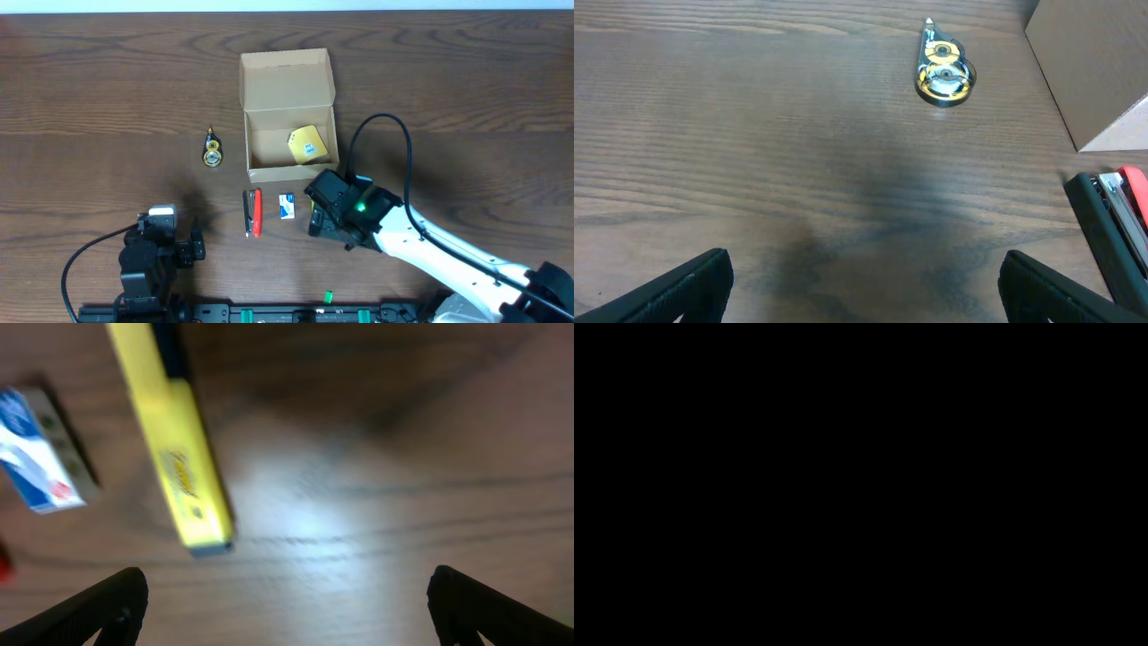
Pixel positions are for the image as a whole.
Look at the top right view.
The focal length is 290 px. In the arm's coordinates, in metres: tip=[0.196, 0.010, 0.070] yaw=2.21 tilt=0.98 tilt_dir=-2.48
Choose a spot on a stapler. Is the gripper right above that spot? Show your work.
Stapler: at (1115, 228)
Going straight down, the gripper lands at: (864, 292)
Gap right in the picture: about 0.142 m
Gap up in the picture: about 0.032 m
Picture right, in the arm's axes = (cos(yaw), sin(yaw)) = (cos(2.21), sin(2.21)) = (-0.597, 0.803)
Picture up, in the arm's axes = (-sin(yaw), cos(yaw)) = (-0.803, -0.597)
Move = gap right * picture right + gap up * picture up = 0.142 * (-0.597, 0.803) + 0.032 * (-0.803, -0.597) = (-0.110, 0.095) m
Goal = tip + move = (0.196, 0.010) + (-0.110, 0.095) = (0.086, 0.105) m
Distance to move = sqrt((-0.110)^2 + 0.095^2) = 0.145 m
Lined up (within 0.02 m)? 0.145 >= 0.02, so no
